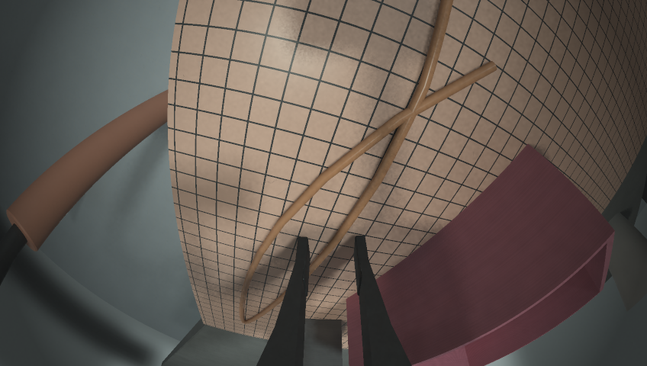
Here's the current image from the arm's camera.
Operator: The bin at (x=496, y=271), left of the hand or right of it?
(1) left (2) right
Robot: (2) right
Operator: Depth of the block from the viewer?
(1) 18.2 centimetres (2) 28.4 centimetres (3) 11.7 centimetres
Robot: (1) 18.2 centimetres
Operator: Operator question: is point (x=226, y=332) to the gripper's left in this view?
(1) Yes (2) No
Robot: (1) Yes
Operator: Give me the range from the camera to point (x=247, y=341).
(1) 56.1 centimetres (2) 26.2 centimetres
Robot: (2) 26.2 centimetres
Operator: Along the approach direction, how far must the gripper still advance to reach point (x=226, y=332)?
Robot: 0.7 centimetres.
Operator: Can you see if point (x=247, y=341) is left of the fingertips?
(1) Yes (2) No
Robot: (1) Yes
